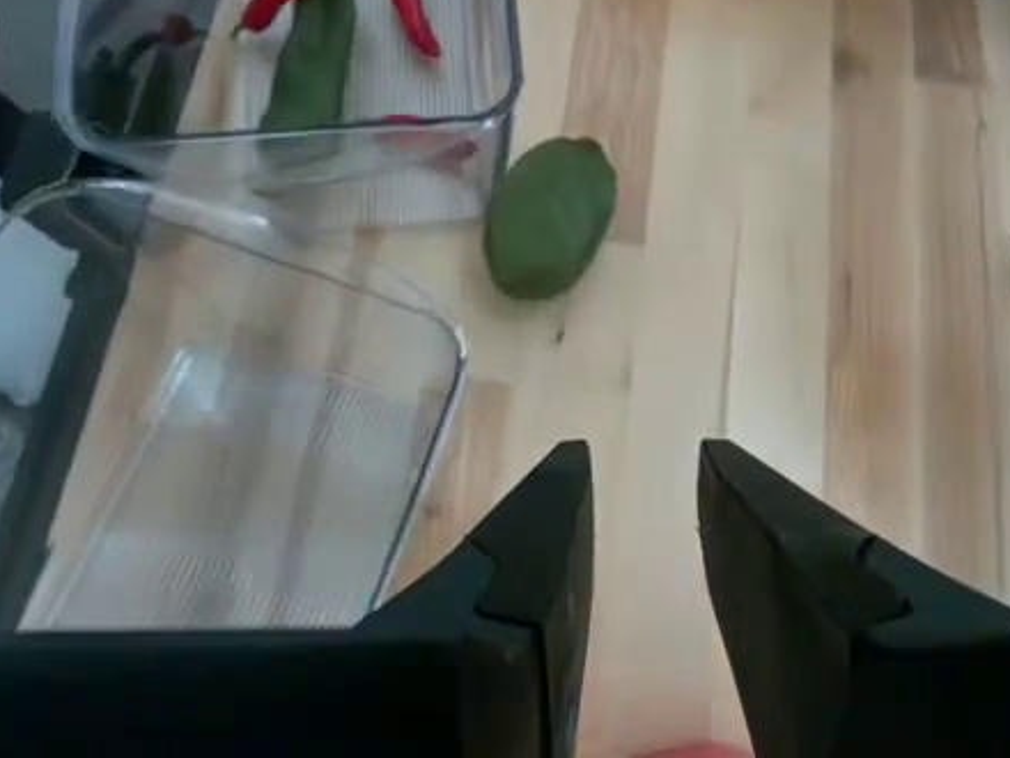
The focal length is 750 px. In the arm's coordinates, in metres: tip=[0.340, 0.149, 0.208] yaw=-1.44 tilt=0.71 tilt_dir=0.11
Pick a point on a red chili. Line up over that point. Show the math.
Red chili: at (409, 1)
Spot straight below the gripper: (593, 573)
Offset right in the picture ≈ -0.094 m
Offset up in the picture ≈ 0.274 m
Picture right, in the arm's axes = (cos(yaw), sin(yaw)) = (cos(-1.44), sin(-1.44)) = (0.130, -0.991)
Picture up, in the arm's axes = (-sin(yaw), cos(yaw)) = (0.991, 0.130)
Move = offset right × picture right + offset up × picture up = -0.094 × (0.130, -0.991) + 0.274 × (0.991, 0.130) = (0.259, 0.129) m
Target = tip + move = (0.340, 0.149) + (0.259, 0.129) = (0.599, 0.278) m
Length of the move = √(0.259² + 0.129²) = 0.289 m
Lined up to begin with (within 0.02 m)? 0.289 ≥ 0.02, so no
